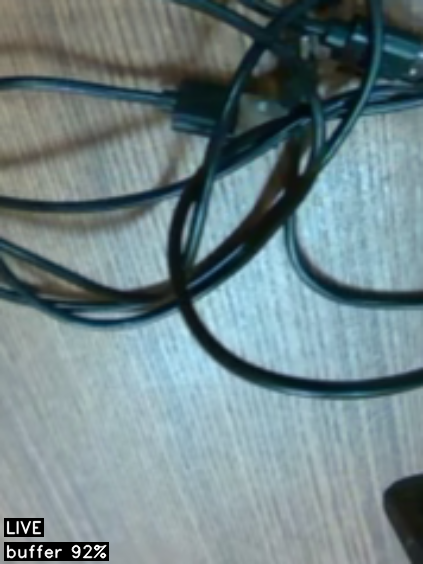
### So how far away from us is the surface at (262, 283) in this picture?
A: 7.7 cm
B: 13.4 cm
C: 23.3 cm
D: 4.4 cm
C

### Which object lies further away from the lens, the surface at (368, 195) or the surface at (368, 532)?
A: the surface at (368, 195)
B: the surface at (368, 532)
B

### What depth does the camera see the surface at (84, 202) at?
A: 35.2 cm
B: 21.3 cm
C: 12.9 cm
B

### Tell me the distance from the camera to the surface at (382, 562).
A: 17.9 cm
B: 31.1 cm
B

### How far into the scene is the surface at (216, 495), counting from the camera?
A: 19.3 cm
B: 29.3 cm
B

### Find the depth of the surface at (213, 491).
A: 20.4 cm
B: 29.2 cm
B

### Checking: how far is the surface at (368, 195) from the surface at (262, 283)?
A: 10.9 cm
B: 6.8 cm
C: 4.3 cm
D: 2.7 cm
C

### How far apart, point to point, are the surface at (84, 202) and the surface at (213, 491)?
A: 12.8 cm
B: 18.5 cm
A

